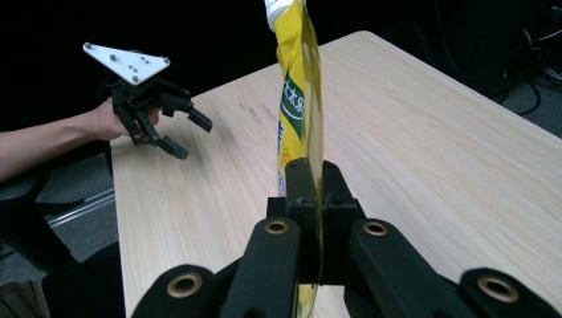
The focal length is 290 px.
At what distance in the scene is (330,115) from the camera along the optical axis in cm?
49.5

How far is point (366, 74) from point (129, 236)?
0.489 m

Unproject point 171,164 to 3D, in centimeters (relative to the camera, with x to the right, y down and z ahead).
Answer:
(-18.2, 1.0, 48.0)

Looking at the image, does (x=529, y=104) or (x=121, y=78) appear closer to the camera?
(x=121, y=78)

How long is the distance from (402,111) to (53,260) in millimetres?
742

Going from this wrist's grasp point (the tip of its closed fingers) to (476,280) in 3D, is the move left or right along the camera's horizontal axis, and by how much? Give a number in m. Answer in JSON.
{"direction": "right", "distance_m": 0.028}

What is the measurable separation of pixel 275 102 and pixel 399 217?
0.304 meters

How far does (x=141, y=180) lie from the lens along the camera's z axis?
468 millimetres

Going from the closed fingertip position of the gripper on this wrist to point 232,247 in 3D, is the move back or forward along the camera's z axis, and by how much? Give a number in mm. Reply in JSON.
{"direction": "forward", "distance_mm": 253}

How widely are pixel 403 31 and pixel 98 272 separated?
1.532m

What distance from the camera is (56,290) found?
437 millimetres

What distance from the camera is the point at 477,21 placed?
1180 mm

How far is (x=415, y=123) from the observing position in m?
0.451

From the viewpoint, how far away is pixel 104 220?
4.100 ft

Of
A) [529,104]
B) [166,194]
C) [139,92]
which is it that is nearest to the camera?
[139,92]

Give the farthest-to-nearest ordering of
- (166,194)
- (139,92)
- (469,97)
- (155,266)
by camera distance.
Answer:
1. (469,97)
2. (166,194)
3. (139,92)
4. (155,266)

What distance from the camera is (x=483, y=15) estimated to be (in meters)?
1.153

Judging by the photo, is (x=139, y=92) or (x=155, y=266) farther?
(x=139, y=92)

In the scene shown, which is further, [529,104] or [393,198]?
[529,104]

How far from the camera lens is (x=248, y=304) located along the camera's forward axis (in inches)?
1.90

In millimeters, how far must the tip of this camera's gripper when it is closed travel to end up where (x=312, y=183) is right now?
26

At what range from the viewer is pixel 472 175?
37.7 centimetres

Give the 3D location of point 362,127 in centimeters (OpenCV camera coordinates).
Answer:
(13.2, -5.0, 46.4)

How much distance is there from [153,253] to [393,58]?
548 millimetres

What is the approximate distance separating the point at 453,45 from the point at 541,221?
125.6cm

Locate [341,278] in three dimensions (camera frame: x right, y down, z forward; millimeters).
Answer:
(17, 34, 81)

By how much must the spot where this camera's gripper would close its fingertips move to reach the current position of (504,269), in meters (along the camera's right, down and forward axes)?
(0.225, 0.110, 0.187)
